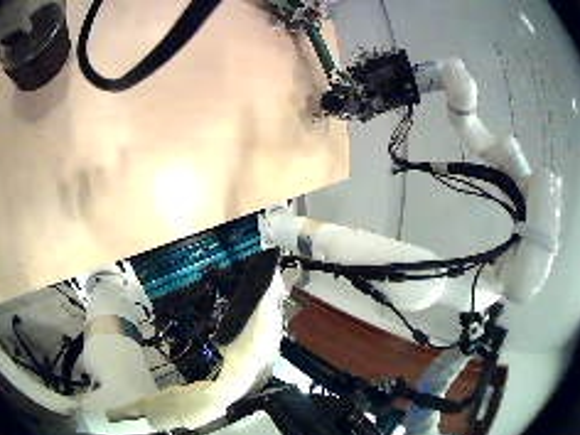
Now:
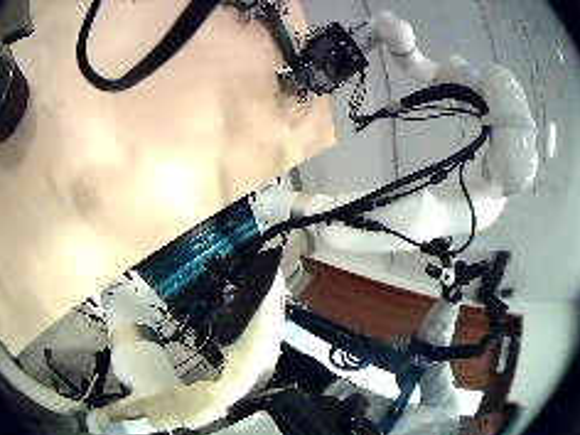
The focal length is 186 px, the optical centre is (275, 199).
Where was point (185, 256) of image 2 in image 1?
[182, 261]
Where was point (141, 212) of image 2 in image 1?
[149, 205]
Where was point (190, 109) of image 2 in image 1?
[219, 116]
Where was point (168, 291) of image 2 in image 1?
[157, 292]
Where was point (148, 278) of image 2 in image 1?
[140, 273]
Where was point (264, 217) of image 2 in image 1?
[269, 237]
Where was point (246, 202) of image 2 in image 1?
[254, 219]
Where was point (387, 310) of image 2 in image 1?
[372, 353]
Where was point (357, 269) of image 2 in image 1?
[346, 307]
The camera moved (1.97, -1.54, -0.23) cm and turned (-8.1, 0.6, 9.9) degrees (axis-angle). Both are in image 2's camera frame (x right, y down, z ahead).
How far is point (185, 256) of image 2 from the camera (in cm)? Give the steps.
Same point in image 1: (182, 261)
Lens distortion: too large to triangulate
Depth: about 40.7 cm
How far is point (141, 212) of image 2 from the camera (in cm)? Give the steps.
Same point in image 1: (149, 205)
Lens distortion: too large to triangulate
Depth: about 29.1 cm
